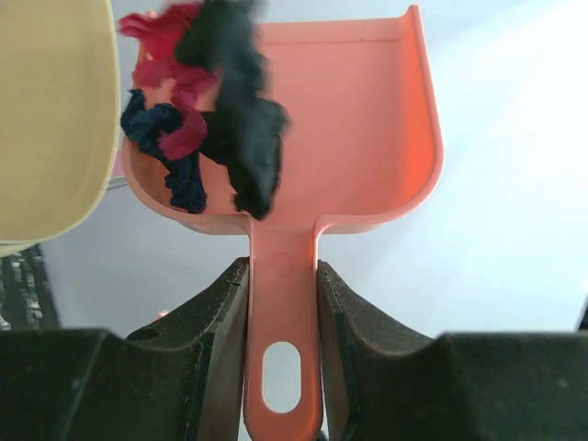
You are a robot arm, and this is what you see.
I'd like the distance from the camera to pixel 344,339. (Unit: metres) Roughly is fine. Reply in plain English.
The depth of pixel 344,339 is 0.07 m.
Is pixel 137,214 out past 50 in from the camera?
no
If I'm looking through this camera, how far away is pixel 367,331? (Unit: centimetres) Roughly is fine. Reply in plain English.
From where the picture was taken, pixel 367,331 is about 8 cm away.
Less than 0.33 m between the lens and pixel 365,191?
yes
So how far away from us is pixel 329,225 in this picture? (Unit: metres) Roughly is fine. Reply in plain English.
The depth of pixel 329,225 is 0.14 m.
